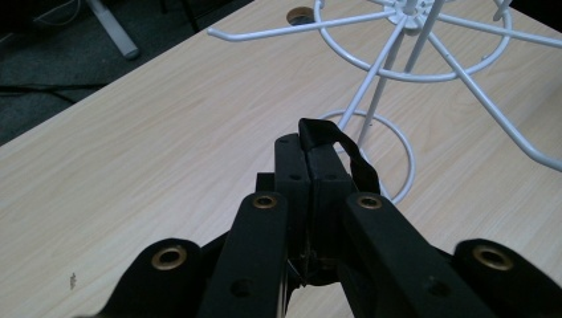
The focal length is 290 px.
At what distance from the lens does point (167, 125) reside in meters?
0.38

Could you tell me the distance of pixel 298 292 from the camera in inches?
11.13

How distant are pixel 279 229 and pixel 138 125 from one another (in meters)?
0.37

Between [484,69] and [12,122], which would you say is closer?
[484,69]

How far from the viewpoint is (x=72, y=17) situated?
1.44 m

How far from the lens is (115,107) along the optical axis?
39.2 centimetres

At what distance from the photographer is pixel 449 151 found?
344 mm

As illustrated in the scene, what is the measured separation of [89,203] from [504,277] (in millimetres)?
386

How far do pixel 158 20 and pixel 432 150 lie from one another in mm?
1482

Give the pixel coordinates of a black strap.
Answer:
[350,154]

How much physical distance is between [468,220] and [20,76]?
5.709 feet

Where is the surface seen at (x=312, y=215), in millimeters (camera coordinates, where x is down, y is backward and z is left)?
(17, -87, -9)

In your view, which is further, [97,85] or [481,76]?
[97,85]

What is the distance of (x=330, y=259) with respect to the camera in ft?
0.29

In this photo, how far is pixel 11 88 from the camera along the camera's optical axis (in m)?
1.23

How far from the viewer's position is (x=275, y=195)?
0.263ft

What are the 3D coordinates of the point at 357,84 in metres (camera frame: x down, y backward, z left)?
(-0.103, -0.394, -0.104)

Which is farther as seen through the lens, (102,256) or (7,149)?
(7,149)
